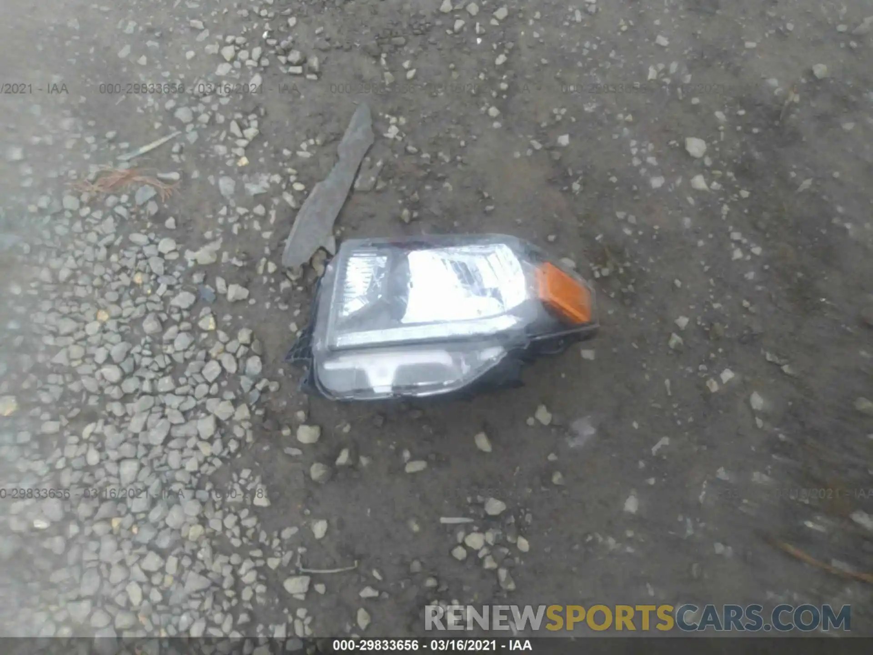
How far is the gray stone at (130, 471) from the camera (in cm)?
163.6
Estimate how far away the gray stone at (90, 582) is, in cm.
157.2
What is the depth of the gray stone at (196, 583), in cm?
157.0
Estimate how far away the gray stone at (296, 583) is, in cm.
156.4
